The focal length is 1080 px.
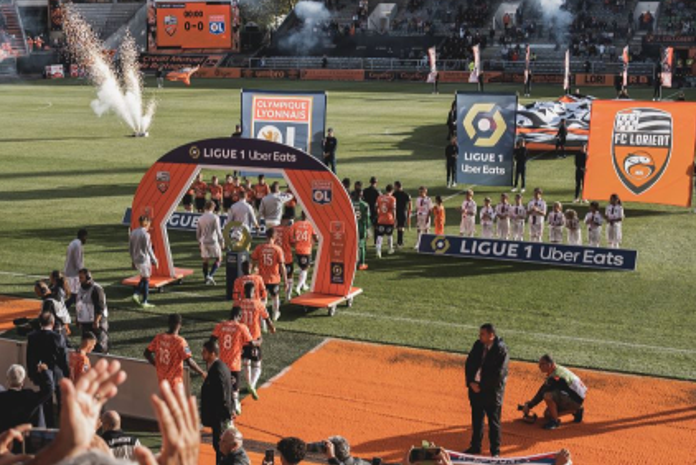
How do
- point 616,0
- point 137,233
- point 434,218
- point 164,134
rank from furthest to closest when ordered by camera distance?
point 616,0 → point 164,134 → point 434,218 → point 137,233

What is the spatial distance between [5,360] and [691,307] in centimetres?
1213

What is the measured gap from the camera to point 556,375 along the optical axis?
14306mm

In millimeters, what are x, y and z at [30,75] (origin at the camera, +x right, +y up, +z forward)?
(-21298, 10563, 71517)

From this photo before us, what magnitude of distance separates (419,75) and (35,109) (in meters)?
25.4

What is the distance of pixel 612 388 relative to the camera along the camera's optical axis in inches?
626

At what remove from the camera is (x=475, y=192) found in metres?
30.9

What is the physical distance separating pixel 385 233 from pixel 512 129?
347 centimetres

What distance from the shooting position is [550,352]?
17.4m

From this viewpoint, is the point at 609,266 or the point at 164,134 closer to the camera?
the point at 609,266

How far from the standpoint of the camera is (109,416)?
8671mm

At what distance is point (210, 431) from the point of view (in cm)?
1313

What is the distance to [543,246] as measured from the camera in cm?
2267

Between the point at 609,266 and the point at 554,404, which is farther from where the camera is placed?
the point at 609,266

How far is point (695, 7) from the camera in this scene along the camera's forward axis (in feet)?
244

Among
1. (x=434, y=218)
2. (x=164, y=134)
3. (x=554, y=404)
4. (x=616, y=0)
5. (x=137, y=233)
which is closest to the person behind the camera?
(x=554, y=404)

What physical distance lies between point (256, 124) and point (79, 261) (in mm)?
8584

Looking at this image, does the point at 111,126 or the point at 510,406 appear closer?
the point at 510,406

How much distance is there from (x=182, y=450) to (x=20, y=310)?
1667 cm

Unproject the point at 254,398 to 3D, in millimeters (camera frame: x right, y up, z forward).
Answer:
(-1328, -2347, 15211)

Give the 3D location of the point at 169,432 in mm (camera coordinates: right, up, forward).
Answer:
(-555, -621, 3302)

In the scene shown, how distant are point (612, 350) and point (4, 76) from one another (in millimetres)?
59611

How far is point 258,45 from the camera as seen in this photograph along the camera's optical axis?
259 ft
